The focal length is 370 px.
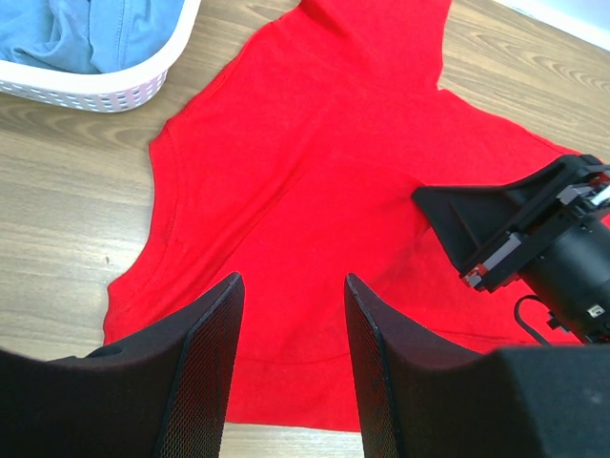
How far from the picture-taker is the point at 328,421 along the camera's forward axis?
1.076ft

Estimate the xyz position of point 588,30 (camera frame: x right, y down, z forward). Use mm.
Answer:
(409, -296, 539)

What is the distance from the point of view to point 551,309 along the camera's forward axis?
229 mm

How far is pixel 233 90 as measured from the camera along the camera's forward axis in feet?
1.15

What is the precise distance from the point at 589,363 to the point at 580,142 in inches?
23.37

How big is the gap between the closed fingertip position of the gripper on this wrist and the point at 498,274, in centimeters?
15.4

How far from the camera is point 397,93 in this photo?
0.41 meters

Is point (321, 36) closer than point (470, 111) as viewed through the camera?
Yes

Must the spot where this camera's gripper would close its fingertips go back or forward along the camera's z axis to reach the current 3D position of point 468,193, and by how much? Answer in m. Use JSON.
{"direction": "forward", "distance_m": 0.118}

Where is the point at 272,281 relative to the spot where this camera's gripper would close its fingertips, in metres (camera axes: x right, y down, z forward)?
(-0.025, 0.023, 0.182)

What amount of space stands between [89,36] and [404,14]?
1.114 ft

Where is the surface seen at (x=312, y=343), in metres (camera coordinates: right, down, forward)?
(0.004, 0.098, 0.334)

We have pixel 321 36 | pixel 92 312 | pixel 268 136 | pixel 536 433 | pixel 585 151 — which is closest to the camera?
pixel 536 433

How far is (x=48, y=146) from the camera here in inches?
11.84

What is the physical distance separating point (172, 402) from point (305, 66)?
1.222ft

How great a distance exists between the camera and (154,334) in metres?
0.09

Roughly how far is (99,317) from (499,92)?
19.92 inches

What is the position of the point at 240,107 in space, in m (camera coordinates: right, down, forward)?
(-0.063, -0.119, 0.351)

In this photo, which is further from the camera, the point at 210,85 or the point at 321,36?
the point at 321,36

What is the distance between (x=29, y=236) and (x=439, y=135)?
0.41m

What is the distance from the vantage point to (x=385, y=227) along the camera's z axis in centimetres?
37.9

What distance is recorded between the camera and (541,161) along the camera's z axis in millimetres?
466

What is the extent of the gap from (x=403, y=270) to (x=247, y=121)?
0.21 meters

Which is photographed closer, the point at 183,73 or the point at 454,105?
the point at 183,73

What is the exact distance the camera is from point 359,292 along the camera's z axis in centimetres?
12.0

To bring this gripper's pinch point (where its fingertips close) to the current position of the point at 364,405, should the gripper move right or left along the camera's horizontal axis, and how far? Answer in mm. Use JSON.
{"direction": "right", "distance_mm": 22}

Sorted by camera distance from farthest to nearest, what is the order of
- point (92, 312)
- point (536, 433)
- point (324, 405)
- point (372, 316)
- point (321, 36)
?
1. point (321, 36)
2. point (324, 405)
3. point (92, 312)
4. point (372, 316)
5. point (536, 433)
